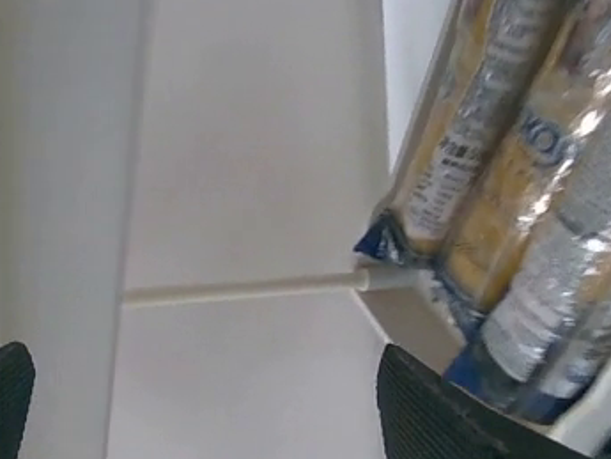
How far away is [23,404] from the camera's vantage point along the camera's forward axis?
0.443 ft

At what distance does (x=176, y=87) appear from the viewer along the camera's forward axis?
1.793 feet

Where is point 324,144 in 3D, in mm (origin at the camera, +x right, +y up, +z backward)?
(15, 72, -610)

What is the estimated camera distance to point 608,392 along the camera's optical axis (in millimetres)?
335

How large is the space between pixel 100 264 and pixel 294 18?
461 millimetres

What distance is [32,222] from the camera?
161mm

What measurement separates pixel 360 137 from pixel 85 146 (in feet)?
1.57

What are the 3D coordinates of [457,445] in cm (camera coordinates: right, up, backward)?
(2.1, -2.9, -9.5)

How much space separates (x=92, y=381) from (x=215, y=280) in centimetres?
35.2

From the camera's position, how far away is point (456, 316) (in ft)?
1.36

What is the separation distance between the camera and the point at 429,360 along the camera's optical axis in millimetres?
451

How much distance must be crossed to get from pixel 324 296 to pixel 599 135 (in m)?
0.30

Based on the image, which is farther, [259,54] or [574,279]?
[259,54]

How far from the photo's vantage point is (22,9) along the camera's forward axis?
13.5 centimetres

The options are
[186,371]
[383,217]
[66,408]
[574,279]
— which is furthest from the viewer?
[186,371]

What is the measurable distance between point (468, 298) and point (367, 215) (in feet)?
0.73

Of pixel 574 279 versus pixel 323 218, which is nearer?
pixel 574 279

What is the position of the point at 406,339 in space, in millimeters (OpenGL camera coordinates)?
(66, -73, -463)

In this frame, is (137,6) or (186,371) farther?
(186,371)

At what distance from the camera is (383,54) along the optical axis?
63.6 centimetres

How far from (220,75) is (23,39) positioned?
437 millimetres

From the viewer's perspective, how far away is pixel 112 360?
8.27 inches

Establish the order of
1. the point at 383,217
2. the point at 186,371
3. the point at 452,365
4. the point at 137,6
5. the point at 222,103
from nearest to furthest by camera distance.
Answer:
1. the point at 137,6
2. the point at 452,365
3. the point at 383,217
4. the point at 186,371
5. the point at 222,103
